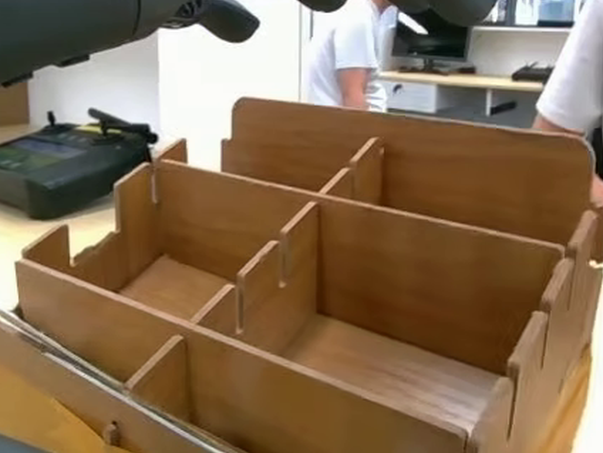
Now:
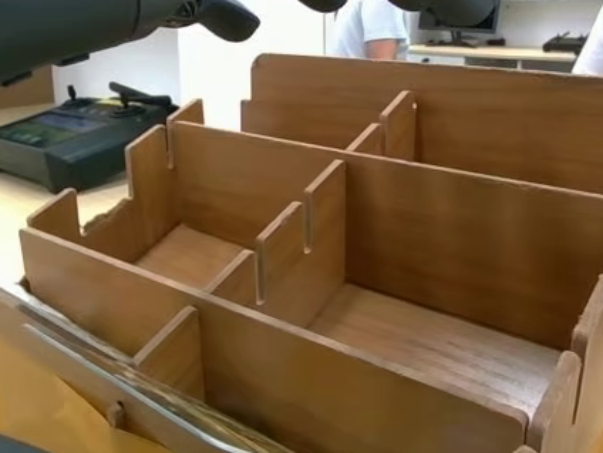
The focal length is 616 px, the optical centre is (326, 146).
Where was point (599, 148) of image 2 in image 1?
[542, 196]
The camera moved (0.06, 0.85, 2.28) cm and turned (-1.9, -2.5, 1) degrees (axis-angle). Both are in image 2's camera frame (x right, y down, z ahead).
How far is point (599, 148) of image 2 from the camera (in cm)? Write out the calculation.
Same point in image 1: (542, 196)
Lens distortion: small
Without the rotation = (542, 196) rotated by (1.9, 2.5, -1) degrees = (573, 172)
Shift in x = 573 - 599 = -26 px
Pixels from centre = 573 - 326 = 247 px
Depth = (focal length * move right - pixels from centre * move ahead) / shift = (616 * 0.06 - 247 * 2.28) / (-26) = (36.96 - 563.16) / (-26) = -526.2 / (-26) = 20.2 cm
